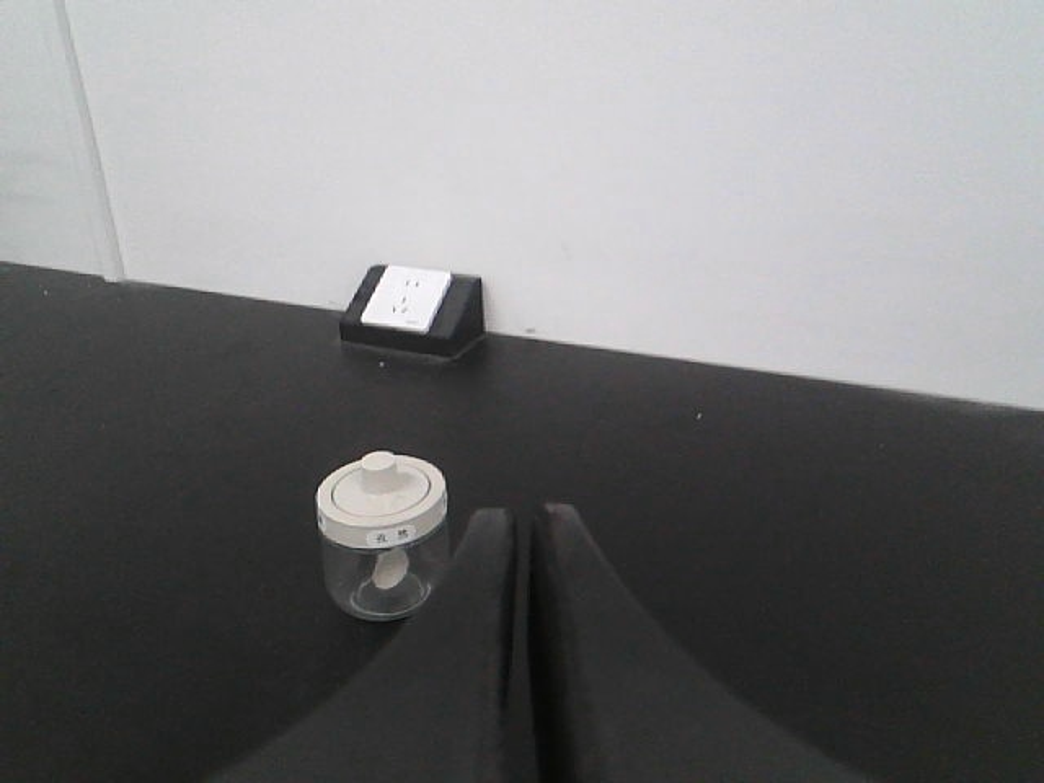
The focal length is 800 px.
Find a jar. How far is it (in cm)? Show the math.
Location: (379, 504)
Opposite edges: (379, 452), (387, 618)
Size in the image = sqrt((387 - 379)**2 + (618 - 452)**2) = 166 px
Actual size ~ 10.5 cm
Distance = focal length * actual size / size in the image = 800 * 10.5 / 166 = 50.6 cm
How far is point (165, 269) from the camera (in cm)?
112.1
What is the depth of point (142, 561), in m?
0.57
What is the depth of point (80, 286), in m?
1.12
